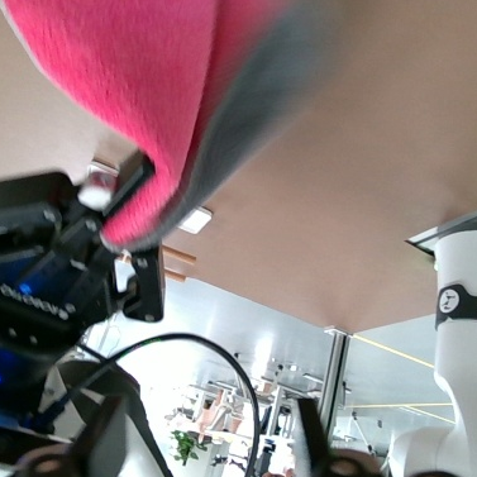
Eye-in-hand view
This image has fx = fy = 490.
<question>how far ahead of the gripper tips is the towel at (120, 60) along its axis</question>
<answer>~47 mm</answer>
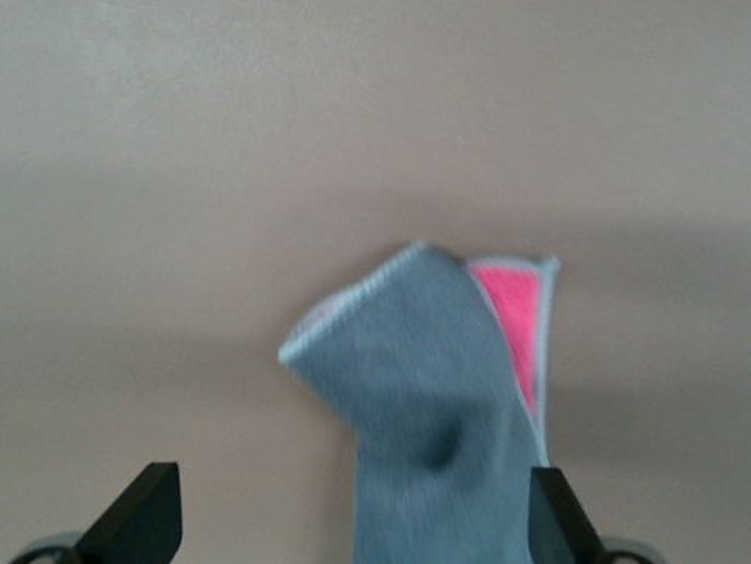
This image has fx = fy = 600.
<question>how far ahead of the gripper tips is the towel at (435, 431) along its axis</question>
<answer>~95 mm</answer>
